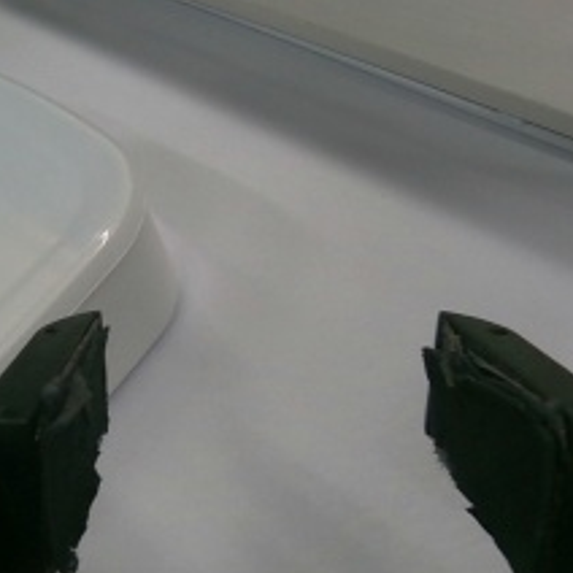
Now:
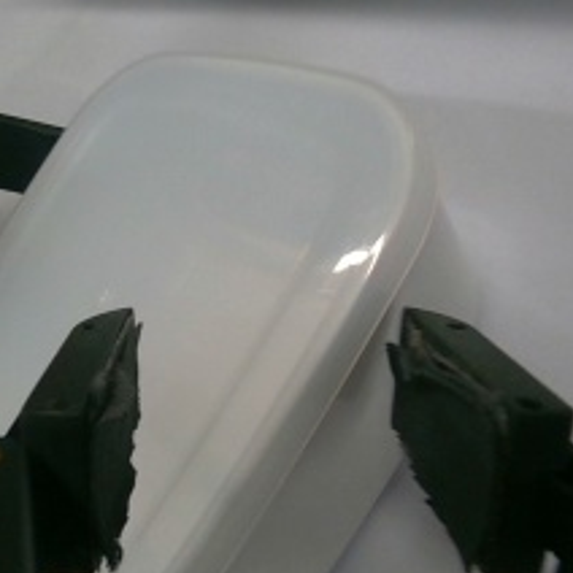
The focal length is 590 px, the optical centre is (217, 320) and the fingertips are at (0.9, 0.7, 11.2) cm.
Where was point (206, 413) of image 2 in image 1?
out of view
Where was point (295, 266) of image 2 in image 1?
[47, 247]
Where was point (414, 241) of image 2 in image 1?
[129, 235]
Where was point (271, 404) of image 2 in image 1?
[6, 336]
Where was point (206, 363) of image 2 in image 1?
out of view
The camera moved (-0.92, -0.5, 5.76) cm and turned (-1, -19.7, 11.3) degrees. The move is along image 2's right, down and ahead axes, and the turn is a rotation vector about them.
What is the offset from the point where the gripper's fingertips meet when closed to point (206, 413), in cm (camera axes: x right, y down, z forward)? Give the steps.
Same point in image 1: out of view, so can't triangulate
Depth ≈ 10.5 cm
Right of the camera = (x - centre x) · depth / focal length = (206 - 217) · 10.5 / 590 = -0.2 cm
Down from the camera = (y - centre y) · depth / focal length = (413 - 320) · 10.5 / 590 = 1.7 cm
Offset = (right, down, depth) - fingertips = (-0.2, 1.7, 10.5) - (0.9, 0.7, 11.2) = (-1.1, 1.0, -0.7) cm
Between the fingers? yes
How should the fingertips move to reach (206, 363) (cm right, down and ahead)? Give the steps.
Same point in image 1: out of view, so can't triangulate
Depth ≈ 10.9 cm
Right of the camera = (x - centre x) · depth / focal length = (206 - 217) · 10.9 / 590 = -0.2 cm
Down from the camera = (y - centre y) · depth / focal length = (363 - 320) · 10.9 / 590 = 0.8 cm
Offset = (right, down, depth) - fingertips = (-0.2, 0.8, 10.9) - (0.9, 0.7, 11.2) = (-1.1, 0.1, -0.3) cm
Between the fingers? yes
